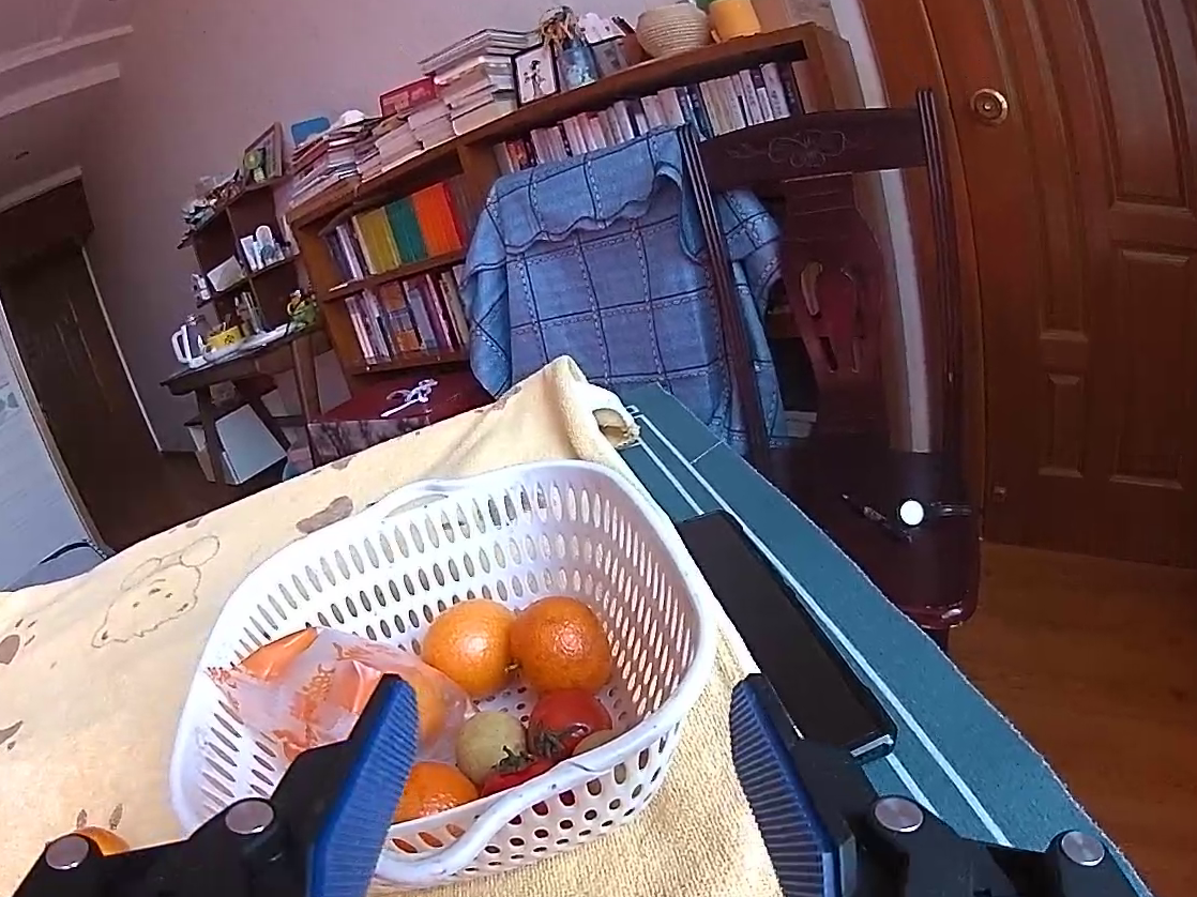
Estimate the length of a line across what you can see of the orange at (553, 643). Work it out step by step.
True size: about 3.5 cm
Endpoints: (510, 643), (607, 643)
Size in pixels = 607 - 510 = 97 px
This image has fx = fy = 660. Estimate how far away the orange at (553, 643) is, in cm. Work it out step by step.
Distance from the camera = focal length * true size / size in pixels = 660 * 3.5 / 97 = 23.8 cm
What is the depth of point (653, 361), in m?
1.116
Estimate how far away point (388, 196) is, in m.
1.596
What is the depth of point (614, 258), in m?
1.075
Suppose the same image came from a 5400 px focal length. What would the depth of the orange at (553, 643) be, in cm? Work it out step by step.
Distance from the camera = focal length * true size / size in pixels = 5400 * 3.5 / 97 = 194.8 cm
